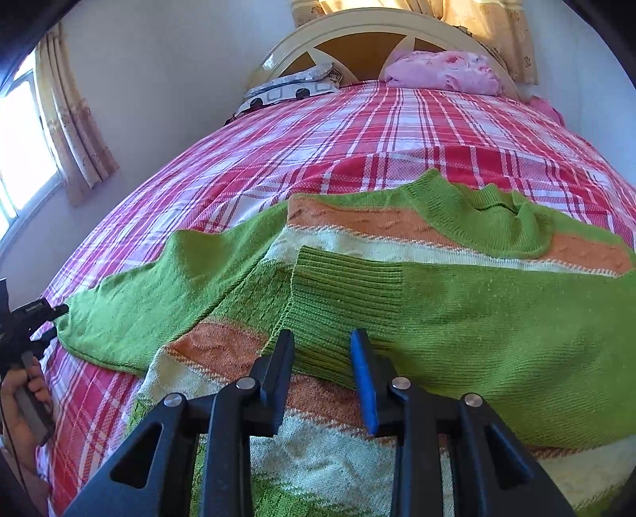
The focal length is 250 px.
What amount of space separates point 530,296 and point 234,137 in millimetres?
808

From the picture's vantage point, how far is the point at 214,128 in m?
1.641

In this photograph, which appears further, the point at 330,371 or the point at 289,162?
the point at 289,162

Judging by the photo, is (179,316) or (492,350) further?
(179,316)

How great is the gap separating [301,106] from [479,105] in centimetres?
62.9

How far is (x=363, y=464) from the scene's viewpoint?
0.080 meters

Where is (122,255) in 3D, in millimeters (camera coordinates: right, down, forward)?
(-305, -27, 282)

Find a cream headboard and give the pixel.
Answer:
(357, 35)

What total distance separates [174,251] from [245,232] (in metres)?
0.073

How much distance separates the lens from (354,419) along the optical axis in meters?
0.094

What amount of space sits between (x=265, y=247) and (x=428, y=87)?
1072mm

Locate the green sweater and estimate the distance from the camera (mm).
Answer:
[496, 318], 103 mm

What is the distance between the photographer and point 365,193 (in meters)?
0.205

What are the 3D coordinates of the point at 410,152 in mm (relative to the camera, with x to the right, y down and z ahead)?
(101, -138, 241)

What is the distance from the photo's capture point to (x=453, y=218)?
0.162 meters

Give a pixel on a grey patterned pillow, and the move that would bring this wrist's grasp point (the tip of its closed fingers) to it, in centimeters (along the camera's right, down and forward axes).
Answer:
[294, 85], offset (-14.5, -105.1, 89.9)

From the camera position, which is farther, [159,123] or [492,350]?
[159,123]

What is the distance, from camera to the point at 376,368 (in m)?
0.086

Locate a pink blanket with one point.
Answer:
(441, 71)

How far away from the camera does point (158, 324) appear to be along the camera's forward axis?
0.161m

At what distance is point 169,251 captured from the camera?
203mm
